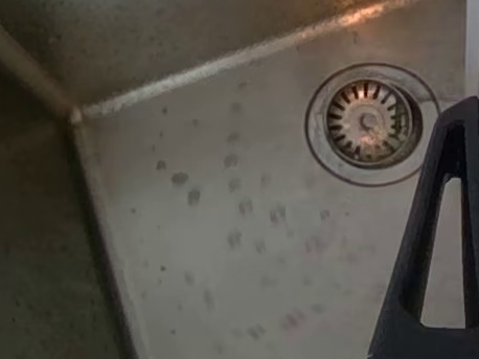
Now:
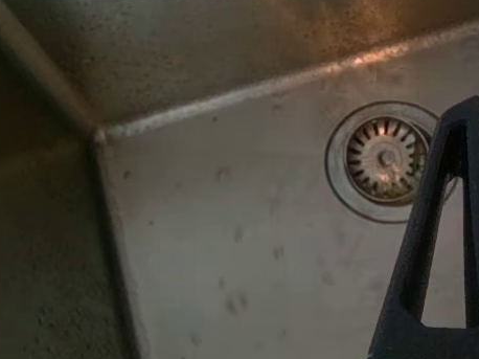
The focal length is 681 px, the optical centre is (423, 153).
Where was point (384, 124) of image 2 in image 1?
[363, 86]
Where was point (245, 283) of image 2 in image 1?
[231, 255]
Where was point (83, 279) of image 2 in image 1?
[63, 261]
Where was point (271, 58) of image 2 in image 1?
[242, 26]
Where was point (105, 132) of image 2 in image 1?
[80, 112]
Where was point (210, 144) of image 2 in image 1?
[188, 119]
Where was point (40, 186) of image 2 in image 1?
[10, 169]
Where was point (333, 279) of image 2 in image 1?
[320, 247]
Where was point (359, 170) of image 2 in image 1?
[340, 135]
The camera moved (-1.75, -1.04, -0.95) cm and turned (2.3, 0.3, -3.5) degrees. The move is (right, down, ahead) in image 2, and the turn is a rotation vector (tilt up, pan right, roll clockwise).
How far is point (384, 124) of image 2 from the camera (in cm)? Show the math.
Match in image 1: (363, 86)
Lens distortion: small
With the camera's turn undone = (363, 86) rotated by (-2.3, -0.3, 3.5) degrees = (363, 110)
Shift in x = 363 - 384 = -21 px
Pixels from centre = 363 - 423 = -60 px
Depth = (focal length * move right - pixels from centre * move ahead) / shift = (681 * (-1.75) - (-60) * (-0.95)) / (-21) = (-1191.75 - 57) / (-21) = -1248.75 / (-21) = 59.5 cm
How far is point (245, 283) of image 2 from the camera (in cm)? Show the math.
Match in image 1: (231, 255)
Lens distortion: small
With the camera's turn undone = (231, 255) rotated by (-2.3, -0.3, 3.5) degrees = (219, 271)
Shift in x = 219 - 245 = -26 px
Pixels from centre = 219 - 423 = -204 px
Depth = (focal length * move right - pixels from centre * move ahead) / shift = (681 * (-1.75) - (-204) * (-0.95)) / (-26) = (-1191.75 - 193.8) / (-26) = -1385.55 / (-26) = 53.3 cm
